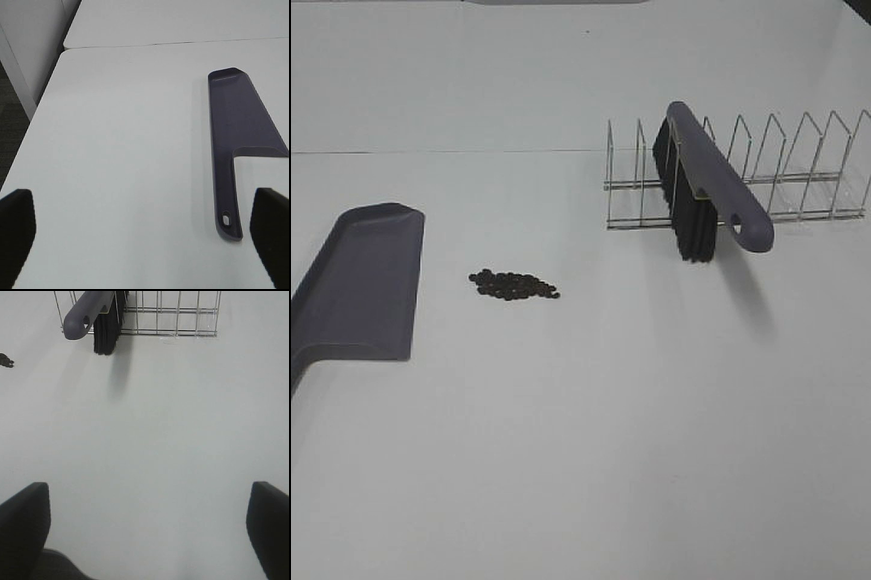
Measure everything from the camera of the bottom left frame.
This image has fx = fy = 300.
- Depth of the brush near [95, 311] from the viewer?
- 426 mm
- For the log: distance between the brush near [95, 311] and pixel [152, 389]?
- 145 mm
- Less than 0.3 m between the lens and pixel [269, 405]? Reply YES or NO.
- NO
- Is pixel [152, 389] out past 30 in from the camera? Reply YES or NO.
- NO
